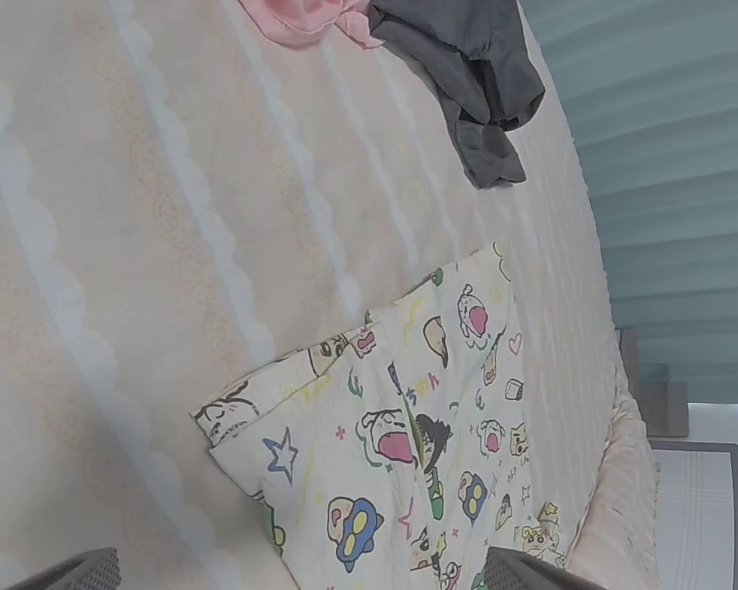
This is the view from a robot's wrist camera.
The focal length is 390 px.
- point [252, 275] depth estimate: 19.4 cm.
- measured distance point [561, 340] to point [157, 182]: 64.2 cm.
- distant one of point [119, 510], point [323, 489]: Point [323, 489].
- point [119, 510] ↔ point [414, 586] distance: 22.4 cm.
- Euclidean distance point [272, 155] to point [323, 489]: 19.0 cm.
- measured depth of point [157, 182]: 16.1 cm.
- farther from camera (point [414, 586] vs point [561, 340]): Point [561, 340].
